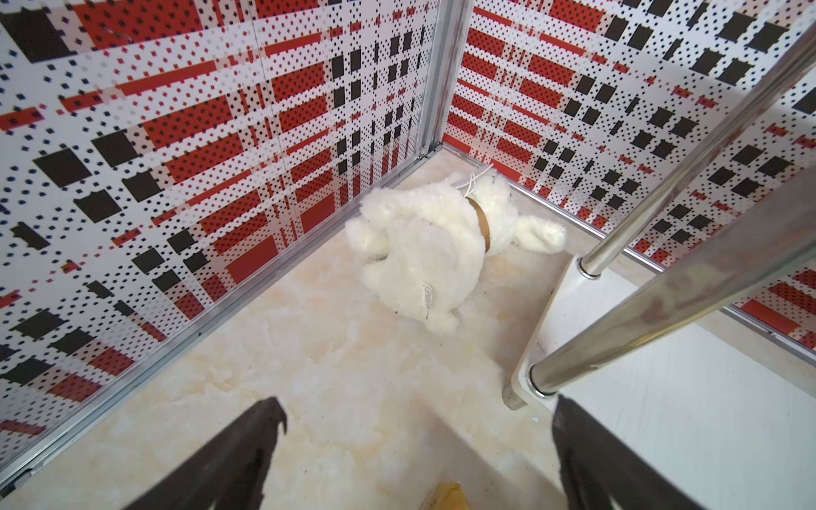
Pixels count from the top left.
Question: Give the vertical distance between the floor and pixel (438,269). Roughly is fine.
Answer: It's 10 cm up.

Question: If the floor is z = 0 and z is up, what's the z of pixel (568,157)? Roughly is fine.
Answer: Its height is 6 cm.

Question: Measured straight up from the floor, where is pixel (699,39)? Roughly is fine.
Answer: It's 25 cm up.

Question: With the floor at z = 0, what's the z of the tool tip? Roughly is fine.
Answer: I'd estimate 22 cm.

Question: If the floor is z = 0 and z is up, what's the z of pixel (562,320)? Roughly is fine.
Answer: Its height is 7 cm.

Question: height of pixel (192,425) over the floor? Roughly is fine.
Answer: Its height is 0 cm.

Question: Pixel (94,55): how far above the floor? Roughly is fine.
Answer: It's 22 cm up.

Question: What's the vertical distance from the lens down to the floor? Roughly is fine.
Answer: The camera is at 32 cm.

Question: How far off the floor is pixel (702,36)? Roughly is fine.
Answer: Its height is 25 cm.

